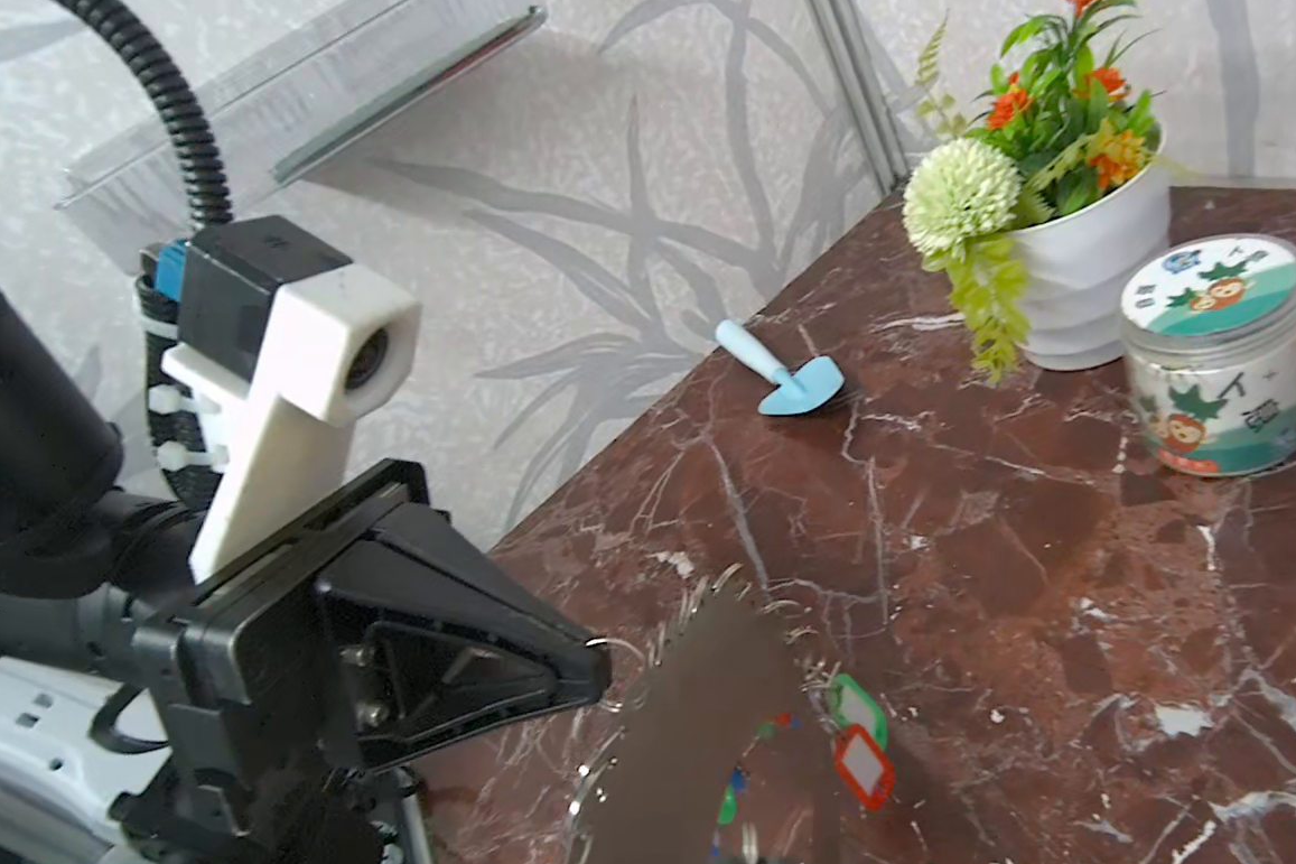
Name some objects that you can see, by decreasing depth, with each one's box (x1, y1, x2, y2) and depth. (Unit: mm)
- light blue toy shovel: [715, 319, 845, 416], 634 mm
- white flower pot: [1008, 162, 1172, 370], 439 mm

